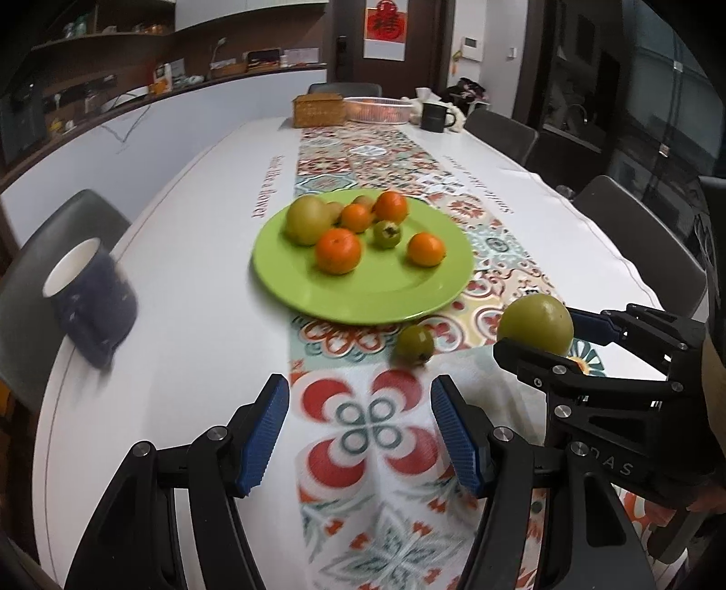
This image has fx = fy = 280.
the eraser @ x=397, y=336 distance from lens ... no eraser in view
camera proximity the surface at x=331, y=141 vs the white table @ x=191, y=291 ... the white table @ x=191, y=291
the surface at x=264, y=366 to the surface at x=422, y=521 straight line ... 15.0 centimetres
depth to the surface at x=502, y=389 ... 18.4 centimetres
